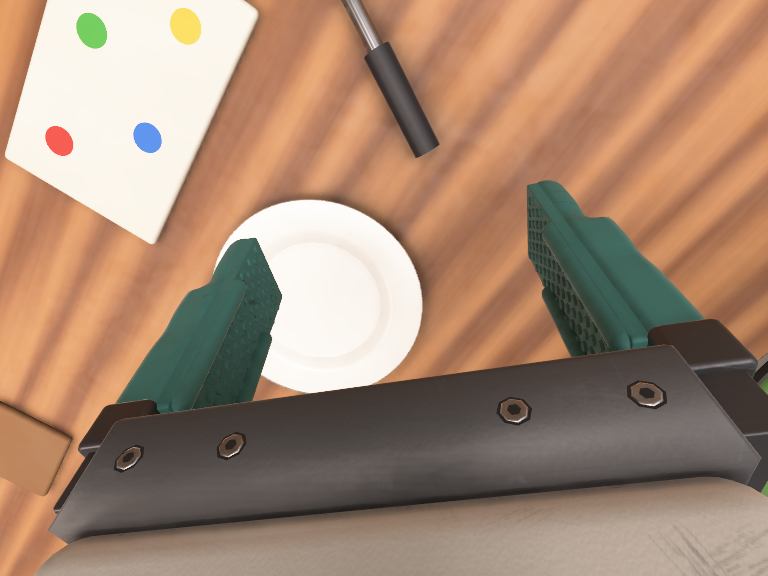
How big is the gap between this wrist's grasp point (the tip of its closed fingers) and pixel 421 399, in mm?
94

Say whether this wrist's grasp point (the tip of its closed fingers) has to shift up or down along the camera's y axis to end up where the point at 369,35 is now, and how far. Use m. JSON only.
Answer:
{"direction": "up", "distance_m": 0.151}

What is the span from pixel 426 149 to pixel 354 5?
10.1cm

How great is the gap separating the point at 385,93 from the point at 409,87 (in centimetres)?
1.7

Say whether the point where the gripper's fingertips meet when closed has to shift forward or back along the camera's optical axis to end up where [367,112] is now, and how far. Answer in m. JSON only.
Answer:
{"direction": "forward", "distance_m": 0.157}

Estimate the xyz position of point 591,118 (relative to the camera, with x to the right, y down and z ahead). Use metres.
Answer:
(0.149, -0.122, 0.301)

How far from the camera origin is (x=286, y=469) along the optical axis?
0.060 metres

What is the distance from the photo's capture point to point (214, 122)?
31.9 cm

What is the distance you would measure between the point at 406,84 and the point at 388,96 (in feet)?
0.047

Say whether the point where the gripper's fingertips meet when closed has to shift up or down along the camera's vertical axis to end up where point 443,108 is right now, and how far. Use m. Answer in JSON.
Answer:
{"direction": "up", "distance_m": 0.115}

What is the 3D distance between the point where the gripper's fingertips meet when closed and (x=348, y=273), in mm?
201

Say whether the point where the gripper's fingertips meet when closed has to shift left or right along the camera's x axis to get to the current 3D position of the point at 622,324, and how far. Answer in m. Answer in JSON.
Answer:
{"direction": "right", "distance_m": 0.043}

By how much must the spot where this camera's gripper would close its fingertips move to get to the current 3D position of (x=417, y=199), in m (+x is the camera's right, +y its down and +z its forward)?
(0.023, -0.054, 0.177)

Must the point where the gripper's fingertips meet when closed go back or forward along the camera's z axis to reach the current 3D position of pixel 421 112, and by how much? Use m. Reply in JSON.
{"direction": "forward", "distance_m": 0.140}

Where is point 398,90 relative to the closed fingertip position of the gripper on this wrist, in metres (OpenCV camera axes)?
(0.006, -0.119, 0.132)

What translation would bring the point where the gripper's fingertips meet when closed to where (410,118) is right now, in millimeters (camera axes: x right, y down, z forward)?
(15, -102, 138)

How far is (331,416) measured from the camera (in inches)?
2.59

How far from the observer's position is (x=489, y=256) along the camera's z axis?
34.3cm

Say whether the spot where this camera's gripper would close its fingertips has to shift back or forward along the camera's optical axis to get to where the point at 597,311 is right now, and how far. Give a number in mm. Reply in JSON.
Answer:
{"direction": "back", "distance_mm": 65}

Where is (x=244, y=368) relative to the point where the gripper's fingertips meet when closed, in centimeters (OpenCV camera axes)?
(-4.5, 4.0, -2.8)
